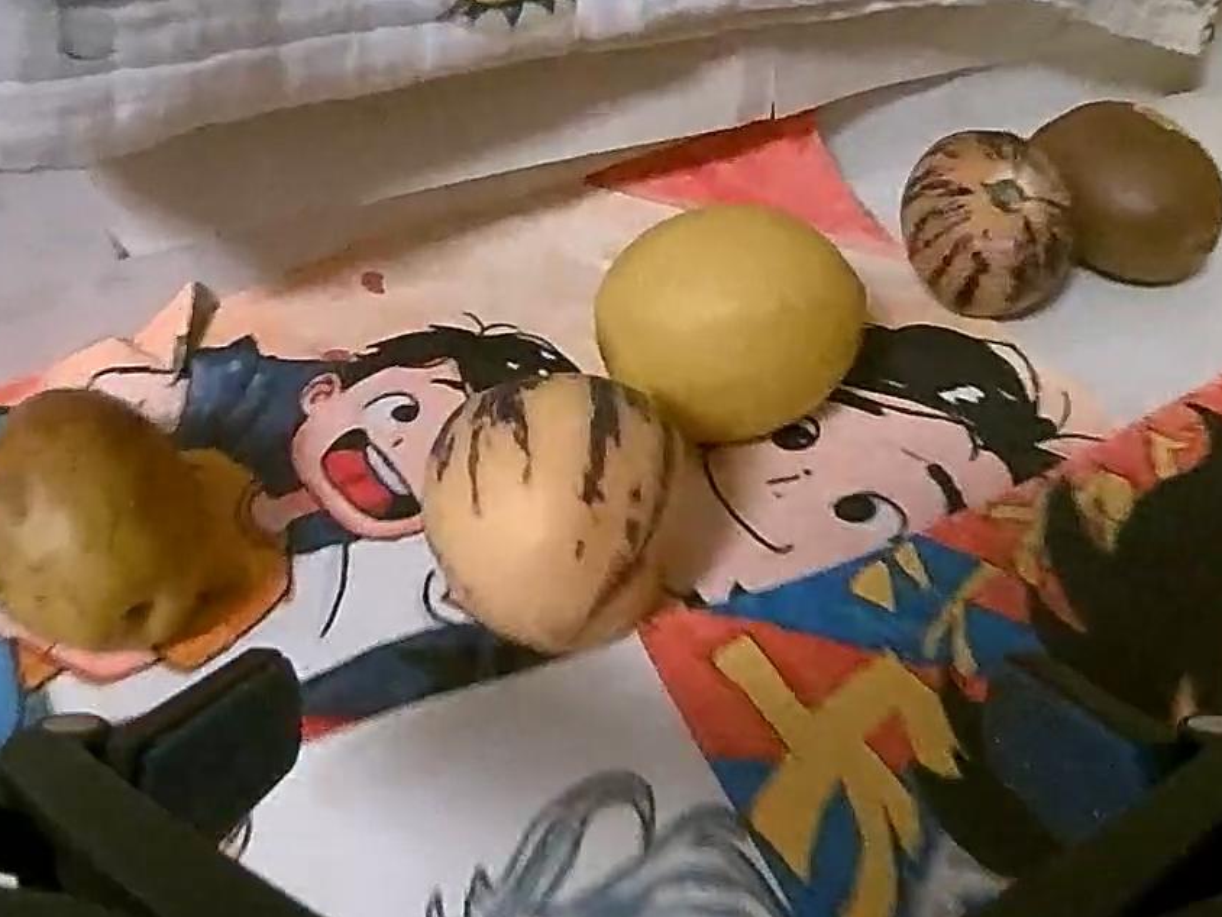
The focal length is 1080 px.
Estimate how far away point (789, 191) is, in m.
0.333
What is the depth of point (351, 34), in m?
0.224
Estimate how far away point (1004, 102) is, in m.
0.367
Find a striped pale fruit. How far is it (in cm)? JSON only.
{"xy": [555, 504], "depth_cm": 18.7}
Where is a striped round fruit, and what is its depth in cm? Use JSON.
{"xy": [989, 222], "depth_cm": 26.6}
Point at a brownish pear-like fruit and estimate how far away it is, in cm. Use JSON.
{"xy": [99, 519], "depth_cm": 19.3}
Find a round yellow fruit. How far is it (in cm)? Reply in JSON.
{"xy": [729, 323], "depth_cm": 23.3}
